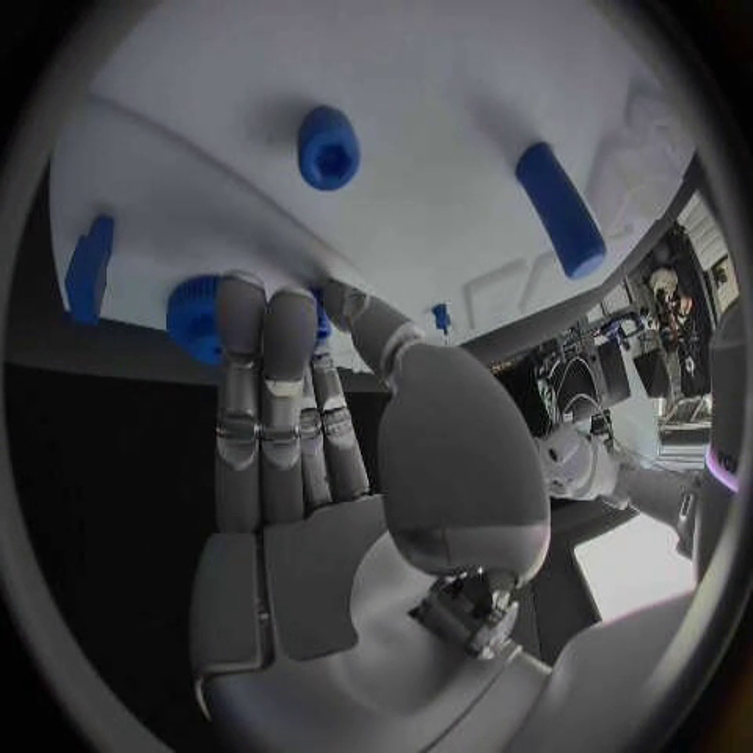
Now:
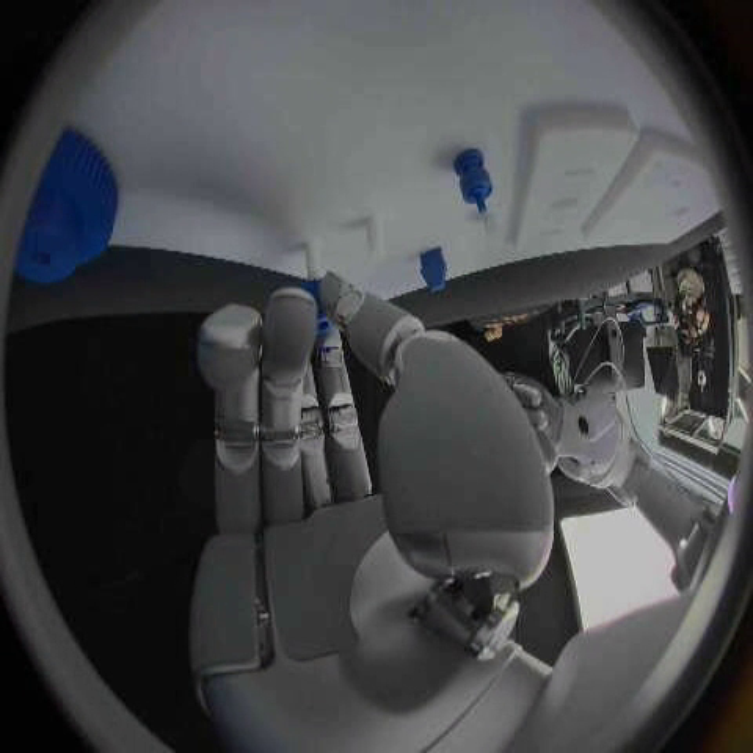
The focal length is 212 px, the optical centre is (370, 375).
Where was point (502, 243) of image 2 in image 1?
[467, 330]
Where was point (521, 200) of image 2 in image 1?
[471, 312]
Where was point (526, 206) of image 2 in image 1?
[474, 315]
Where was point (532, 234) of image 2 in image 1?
[485, 322]
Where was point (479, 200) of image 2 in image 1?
[444, 329]
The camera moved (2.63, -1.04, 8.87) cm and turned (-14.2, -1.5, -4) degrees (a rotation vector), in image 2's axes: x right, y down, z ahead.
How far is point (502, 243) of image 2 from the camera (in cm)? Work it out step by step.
Match in image 1: (467, 330)
Lens distortion: too large to triangulate
Depth by eye: about 14.2 cm
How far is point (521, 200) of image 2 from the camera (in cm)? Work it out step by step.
Match in image 1: (471, 312)
Lens distortion: too large to triangulate
Depth by eye: about 8.5 cm
